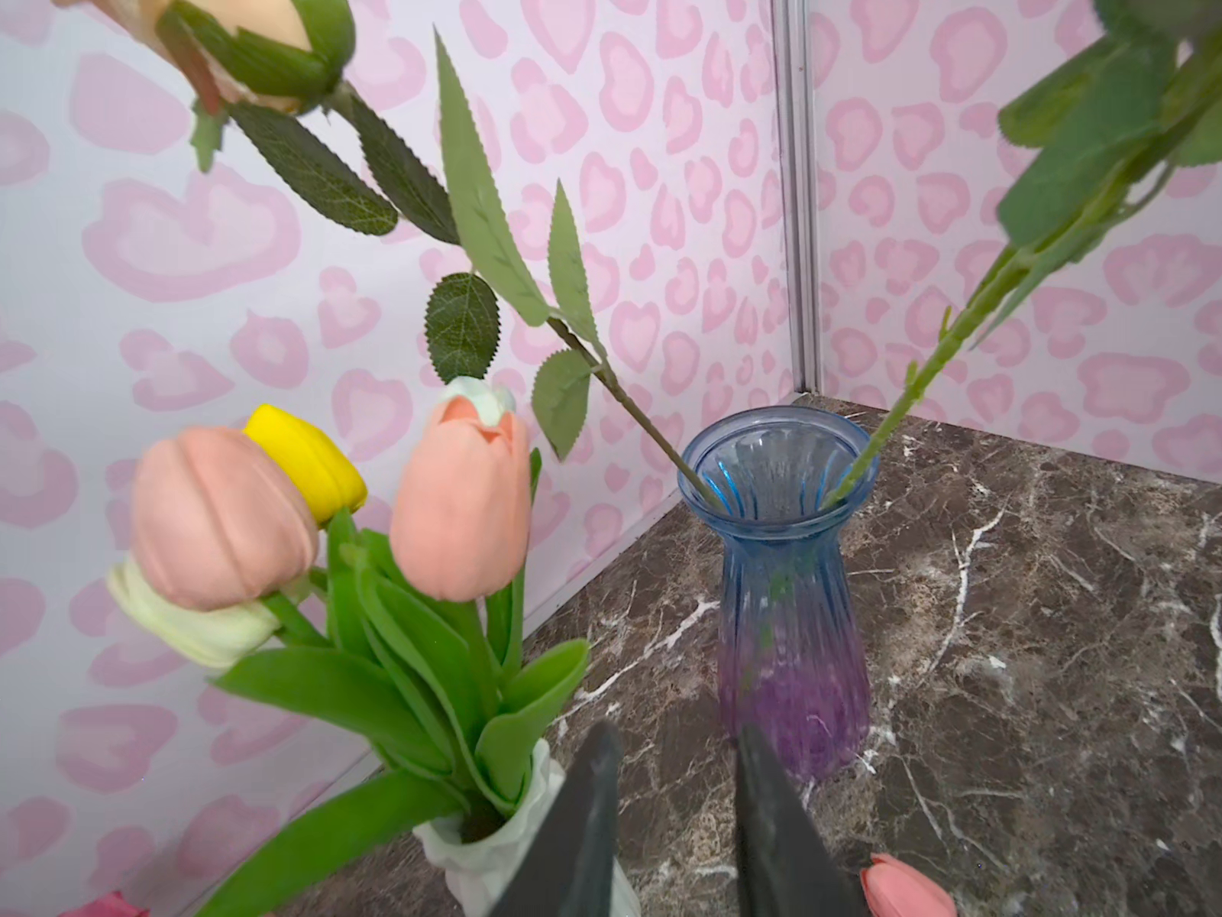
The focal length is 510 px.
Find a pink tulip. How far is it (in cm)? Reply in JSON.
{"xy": [225, 536], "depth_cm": 12.2}
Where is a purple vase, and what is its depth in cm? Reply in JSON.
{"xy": [770, 456], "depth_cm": 29.6}
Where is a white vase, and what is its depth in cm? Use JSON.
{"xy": [480, 867], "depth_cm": 18.5}
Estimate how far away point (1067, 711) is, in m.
0.35
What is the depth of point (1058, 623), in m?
0.40
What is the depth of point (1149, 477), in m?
0.50
